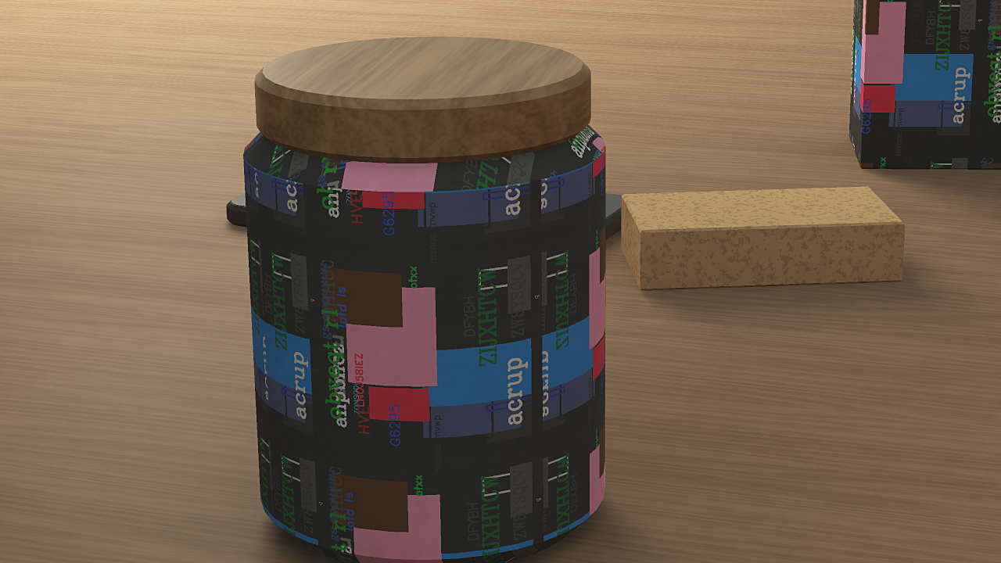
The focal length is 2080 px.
1. Determine whether the surface at (805, 486) is positioned at a distance of less than 40 centimeters from the camera.
A: Yes
B: No
B
2. Determine whether the jar at (428, 298) is positioned at a distance of less than 20 centimeters from the camera.
A: No
B: Yes
A
3. How much more depth does the surface at (758, 90) have than the surface at (927, 201)?
A: 3.7 centimeters
B: 6.6 centimeters
C: 20.6 centimeters
D: 11.6 centimeters
C
